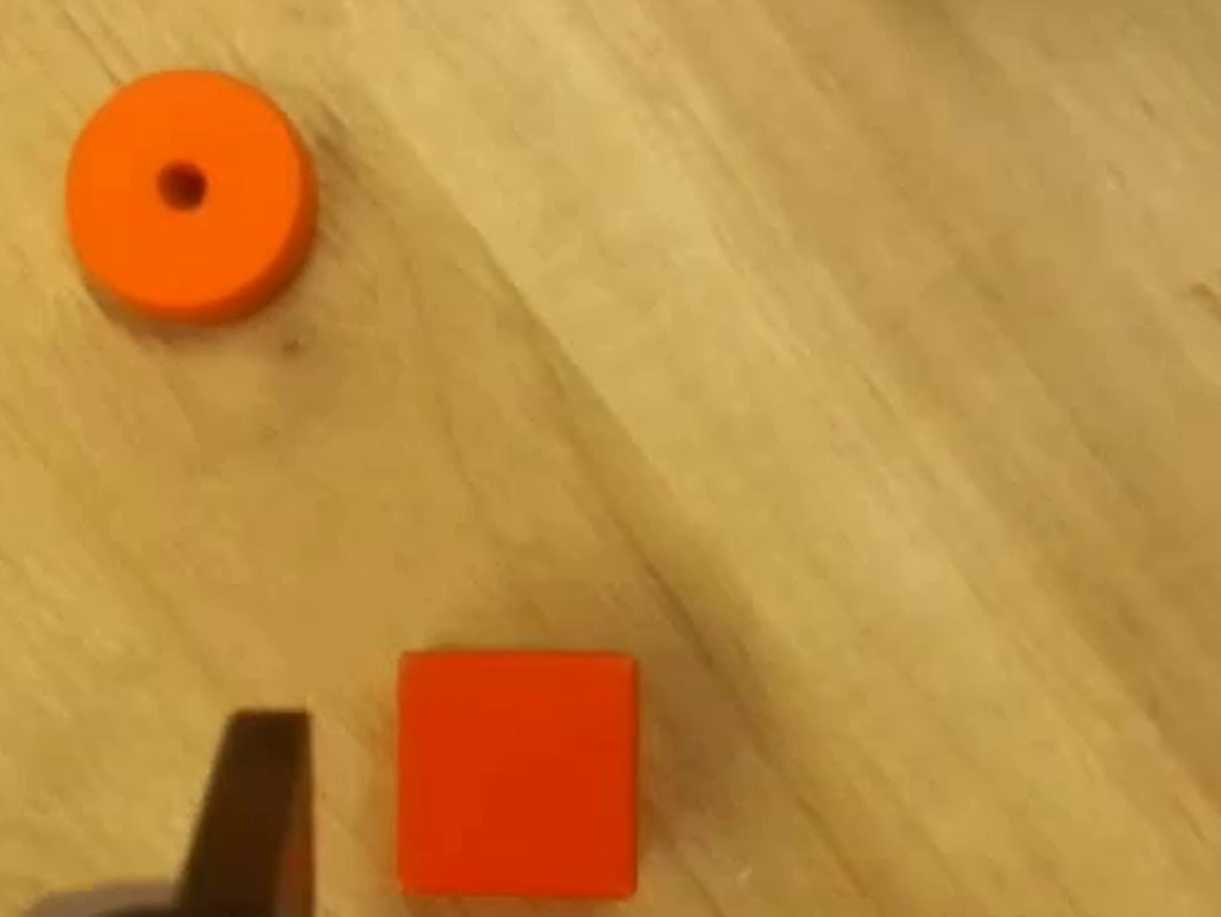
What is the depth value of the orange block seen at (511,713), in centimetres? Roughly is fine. 24 cm
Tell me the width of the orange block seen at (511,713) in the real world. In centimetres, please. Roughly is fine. 3 cm
